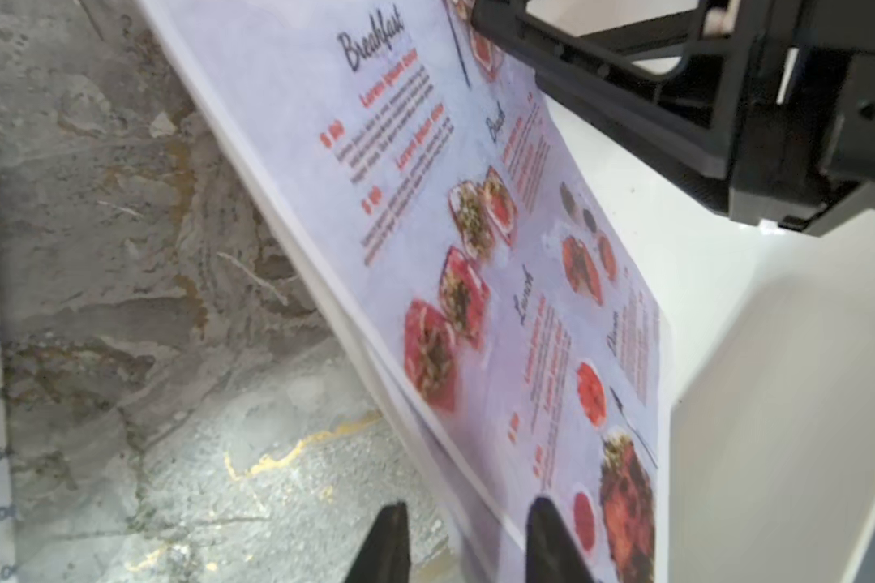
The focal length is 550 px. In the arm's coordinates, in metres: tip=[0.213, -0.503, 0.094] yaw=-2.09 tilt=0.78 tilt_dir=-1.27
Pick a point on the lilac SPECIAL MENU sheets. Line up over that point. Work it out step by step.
Lilac SPECIAL MENU sheets: at (376, 139)
Spot straight below the gripper: (468, 523)
Error right in the picture ≈ -0.013 m
Error up in the picture ≈ 0.064 m
Picture right, in the arm's axes = (cos(yaw), sin(yaw)) = (cos(-2.09), sin(-2.09)) = (-0.496, -0.868)
Picture up, in the arm's axes = (-sin(yaw), cos(yaw)) = (0.868, -0.496)
Move = error right × picture right + error up × picture up = -0.013 × (-0.496, -0.868) + 0.064 × (0.868, -0.496) = (0.062, -0.020) m
Goal = tip + move = (0.213, -0.503) + (0.062, -0.020) = (0.275, -0.523) m
Length of the move = √(0.062² + (-0.020)²) = 0.065 m
Lined up to begin with (within 0.02 m)? 0.065 ≥ 0.02, so no
